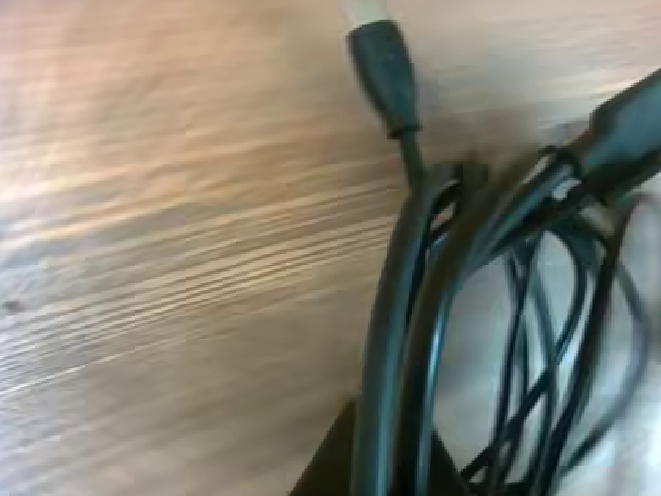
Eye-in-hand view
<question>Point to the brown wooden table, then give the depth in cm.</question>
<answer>(120, 246), 13cm</answer>
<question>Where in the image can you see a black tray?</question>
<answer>I can't find the black tray in this picture.</answer>
